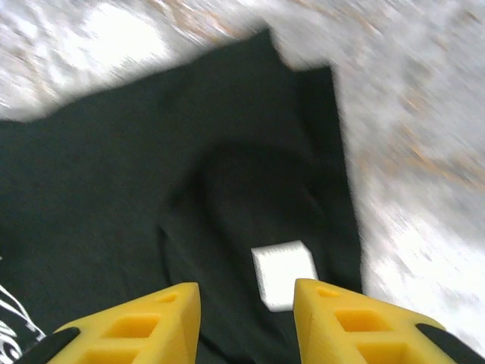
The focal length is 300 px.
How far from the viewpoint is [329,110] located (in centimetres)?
15.8

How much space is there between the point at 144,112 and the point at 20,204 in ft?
0.332

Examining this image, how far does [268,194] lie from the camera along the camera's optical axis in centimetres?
15.4

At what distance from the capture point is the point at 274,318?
0.155m

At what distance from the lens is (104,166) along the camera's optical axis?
174 mm

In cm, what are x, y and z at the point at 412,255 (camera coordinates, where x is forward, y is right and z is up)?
(15.6, 9.0, -3.9)

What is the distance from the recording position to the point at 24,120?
20.6 cm

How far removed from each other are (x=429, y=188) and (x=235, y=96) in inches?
4.38

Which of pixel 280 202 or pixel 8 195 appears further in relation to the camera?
pixel 8 195

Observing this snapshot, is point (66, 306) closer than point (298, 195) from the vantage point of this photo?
No

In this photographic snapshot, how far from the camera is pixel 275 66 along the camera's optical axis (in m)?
0.157

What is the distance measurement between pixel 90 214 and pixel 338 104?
0.158 meters

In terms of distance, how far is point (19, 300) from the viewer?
7.35 inches

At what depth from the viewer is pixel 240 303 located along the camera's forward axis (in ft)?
0.506

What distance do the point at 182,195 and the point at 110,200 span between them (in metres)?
0.048

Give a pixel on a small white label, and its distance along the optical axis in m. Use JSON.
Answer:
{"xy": [283, 273], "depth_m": 0.152}

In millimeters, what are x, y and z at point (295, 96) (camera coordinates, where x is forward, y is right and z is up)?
(159, 28, 46)

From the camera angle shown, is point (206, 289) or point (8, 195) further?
point (8, 195)
